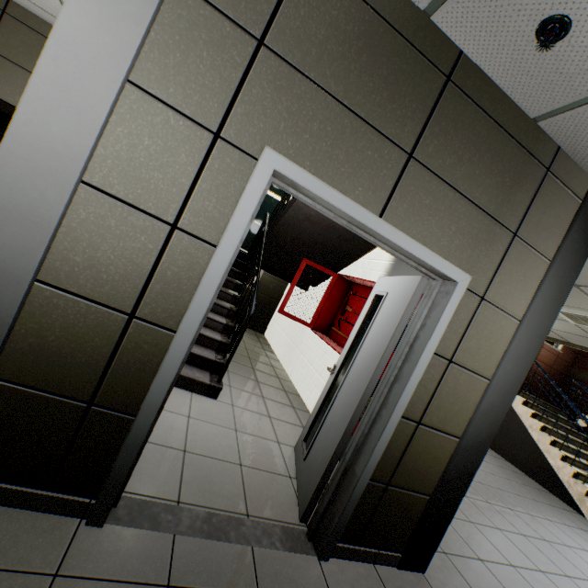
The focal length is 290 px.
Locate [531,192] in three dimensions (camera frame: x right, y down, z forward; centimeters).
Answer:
(166, -71, 205)

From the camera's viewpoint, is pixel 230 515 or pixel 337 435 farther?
pixel 337 435

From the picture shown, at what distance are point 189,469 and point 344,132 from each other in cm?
255

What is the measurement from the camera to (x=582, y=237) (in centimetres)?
222

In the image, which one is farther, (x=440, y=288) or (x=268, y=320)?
(x=268, y=320)

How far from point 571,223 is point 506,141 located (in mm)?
861

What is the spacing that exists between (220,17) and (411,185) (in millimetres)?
1300

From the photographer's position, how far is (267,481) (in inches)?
98.9

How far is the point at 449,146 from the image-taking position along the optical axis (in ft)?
5.97

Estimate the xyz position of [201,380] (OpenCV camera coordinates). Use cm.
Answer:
(-105, 99, 334)

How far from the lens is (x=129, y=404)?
155 centimetres

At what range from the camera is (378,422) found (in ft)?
6.68

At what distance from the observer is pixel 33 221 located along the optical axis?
1291mm

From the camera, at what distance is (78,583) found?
130cm

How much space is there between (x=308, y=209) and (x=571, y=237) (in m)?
2.97

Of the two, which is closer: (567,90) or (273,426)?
(567,90)

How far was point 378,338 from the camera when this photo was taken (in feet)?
7.91

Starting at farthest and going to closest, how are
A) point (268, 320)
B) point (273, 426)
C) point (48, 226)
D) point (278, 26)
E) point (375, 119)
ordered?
point (268, 320) → point (273, 426) → point (375, 119) → point (278, 26) → point (48, 226)

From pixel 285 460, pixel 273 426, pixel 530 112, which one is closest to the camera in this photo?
pixel 530 112

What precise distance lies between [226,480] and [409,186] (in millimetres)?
2504

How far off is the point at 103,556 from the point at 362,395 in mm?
1720

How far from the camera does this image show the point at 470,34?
5.36 feet

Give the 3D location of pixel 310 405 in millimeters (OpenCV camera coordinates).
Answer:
(258, 1695, 4465)
